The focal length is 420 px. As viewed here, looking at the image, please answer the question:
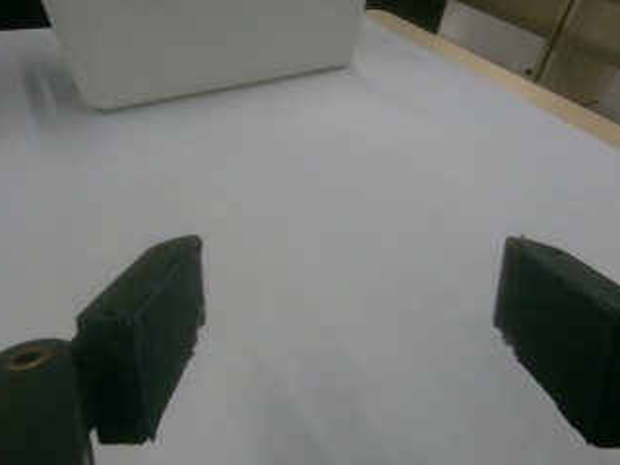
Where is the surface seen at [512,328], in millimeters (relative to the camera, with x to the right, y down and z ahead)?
(46, 22, 94)

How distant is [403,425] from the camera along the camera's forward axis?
0.573 feet

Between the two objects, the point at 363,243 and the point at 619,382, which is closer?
the point at 619,382

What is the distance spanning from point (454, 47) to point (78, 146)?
0.472 metres

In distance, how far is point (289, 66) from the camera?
39.1cm

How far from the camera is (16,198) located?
260 mm

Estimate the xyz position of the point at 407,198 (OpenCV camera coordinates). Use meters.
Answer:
(0.066, -0.023, 0.284)

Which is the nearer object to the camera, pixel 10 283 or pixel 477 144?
pixel 10 283

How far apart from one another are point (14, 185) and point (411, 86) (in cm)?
34.3

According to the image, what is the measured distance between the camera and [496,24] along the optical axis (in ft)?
7.623

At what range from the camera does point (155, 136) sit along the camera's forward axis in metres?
0.318

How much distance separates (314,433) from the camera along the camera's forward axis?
0.559 feet

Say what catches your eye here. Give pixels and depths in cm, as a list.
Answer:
- bin (202,43): 33.5 cm

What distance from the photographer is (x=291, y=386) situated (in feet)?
0.605

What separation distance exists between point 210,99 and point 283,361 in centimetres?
25.5

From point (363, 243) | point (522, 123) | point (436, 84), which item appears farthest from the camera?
point (436, 84)

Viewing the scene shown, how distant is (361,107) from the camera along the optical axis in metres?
0.373

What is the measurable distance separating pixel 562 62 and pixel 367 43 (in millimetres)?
1514
